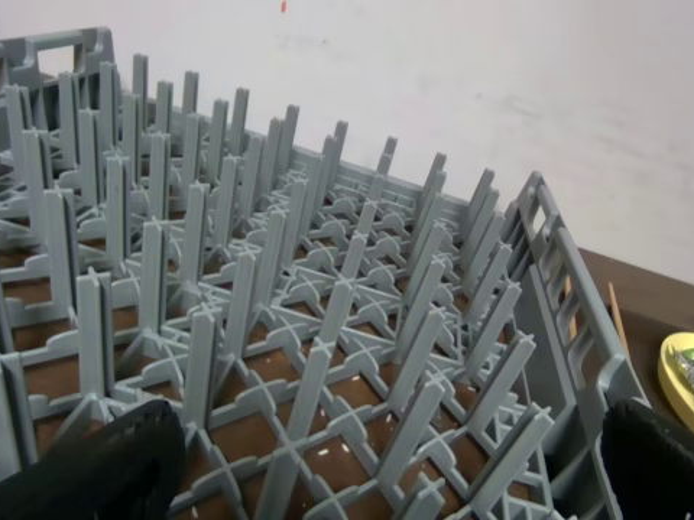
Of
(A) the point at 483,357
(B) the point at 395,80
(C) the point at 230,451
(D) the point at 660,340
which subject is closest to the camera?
(C) the point at 230,451

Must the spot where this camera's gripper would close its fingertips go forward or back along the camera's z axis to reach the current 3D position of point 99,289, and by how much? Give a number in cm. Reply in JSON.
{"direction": "forward", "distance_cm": 12.0}

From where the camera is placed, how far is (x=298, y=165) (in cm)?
54.6

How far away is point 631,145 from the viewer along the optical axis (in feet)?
1.747

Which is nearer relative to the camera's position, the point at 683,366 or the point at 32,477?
the point at 32,477

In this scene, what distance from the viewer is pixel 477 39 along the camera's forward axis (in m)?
0.512

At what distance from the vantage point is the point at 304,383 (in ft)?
0.723

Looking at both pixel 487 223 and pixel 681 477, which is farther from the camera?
pixel 487 223

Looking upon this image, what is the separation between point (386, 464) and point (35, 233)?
0.285 m

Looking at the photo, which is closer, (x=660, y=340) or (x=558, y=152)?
(x=660, y=340)

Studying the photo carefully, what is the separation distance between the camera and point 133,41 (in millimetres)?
587

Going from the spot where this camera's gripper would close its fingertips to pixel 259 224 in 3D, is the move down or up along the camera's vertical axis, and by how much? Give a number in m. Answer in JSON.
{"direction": "up", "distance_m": 0.065}

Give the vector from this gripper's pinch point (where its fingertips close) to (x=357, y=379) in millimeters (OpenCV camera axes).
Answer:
(1, 46, 221)

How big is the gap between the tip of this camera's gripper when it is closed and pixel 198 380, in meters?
0.159

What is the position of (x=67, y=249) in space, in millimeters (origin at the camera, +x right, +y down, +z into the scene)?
(-157, -6, 276)

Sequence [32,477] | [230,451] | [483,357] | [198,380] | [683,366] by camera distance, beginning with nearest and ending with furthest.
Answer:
1. [32,477]
2. [198,380]
3. [230,451]
4. [483,357]
5. [683,366]

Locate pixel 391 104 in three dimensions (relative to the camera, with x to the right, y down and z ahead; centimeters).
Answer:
(5.4, -18.7, 56.4)

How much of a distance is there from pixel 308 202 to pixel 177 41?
0.303m

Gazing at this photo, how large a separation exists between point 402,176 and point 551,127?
0.624ft

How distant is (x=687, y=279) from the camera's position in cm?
60.0

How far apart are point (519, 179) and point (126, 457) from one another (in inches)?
22.66

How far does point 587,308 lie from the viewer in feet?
0.963

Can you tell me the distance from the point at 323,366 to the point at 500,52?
1.481 feet

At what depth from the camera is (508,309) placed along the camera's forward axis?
311 millimetres

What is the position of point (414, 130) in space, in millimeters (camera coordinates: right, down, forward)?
(83, -159, 574)

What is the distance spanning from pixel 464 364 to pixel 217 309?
0.178 meters

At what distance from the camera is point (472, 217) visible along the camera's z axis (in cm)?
51.3
